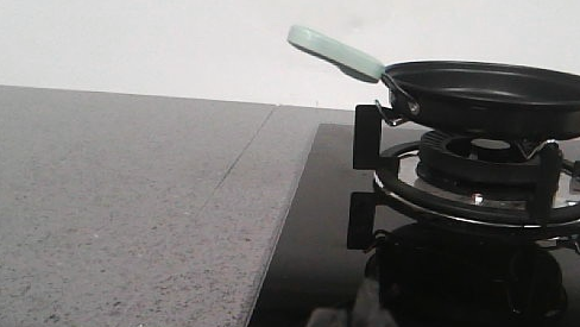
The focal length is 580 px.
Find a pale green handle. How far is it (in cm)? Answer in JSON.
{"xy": [360, 65], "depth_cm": 35.7}
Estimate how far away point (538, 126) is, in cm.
36.1
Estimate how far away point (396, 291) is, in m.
0.309
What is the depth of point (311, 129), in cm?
63.0
